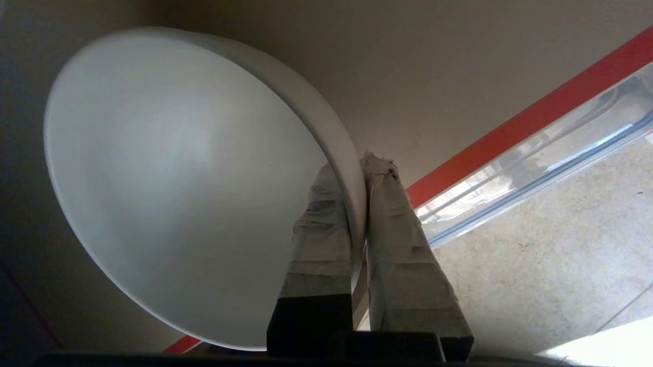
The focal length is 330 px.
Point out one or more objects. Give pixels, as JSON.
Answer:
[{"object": "dish", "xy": [178, 178]}]

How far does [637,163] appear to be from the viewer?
1.562 feet

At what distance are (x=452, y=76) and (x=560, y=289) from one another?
0.615 metres

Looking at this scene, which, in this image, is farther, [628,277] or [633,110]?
[628,277]

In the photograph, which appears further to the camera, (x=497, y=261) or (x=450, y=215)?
(x=497, y=261)

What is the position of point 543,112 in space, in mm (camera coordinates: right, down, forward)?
(78, -26, 119)

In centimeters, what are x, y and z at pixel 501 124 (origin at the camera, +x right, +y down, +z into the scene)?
(6.6, -2.3, 12.5)

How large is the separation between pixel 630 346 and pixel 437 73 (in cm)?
70.2

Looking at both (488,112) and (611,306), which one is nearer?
(488,112)

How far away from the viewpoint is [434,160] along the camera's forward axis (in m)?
0.139

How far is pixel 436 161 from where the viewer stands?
0.455 feet

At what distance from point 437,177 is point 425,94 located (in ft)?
0.117

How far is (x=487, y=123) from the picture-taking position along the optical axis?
127mm

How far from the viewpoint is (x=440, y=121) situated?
0.433 feet

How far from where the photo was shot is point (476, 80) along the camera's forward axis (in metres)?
0.124

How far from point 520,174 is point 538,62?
20.5 cm

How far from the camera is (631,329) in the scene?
54.0 centimetres

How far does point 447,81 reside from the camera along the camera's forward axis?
12.7cm
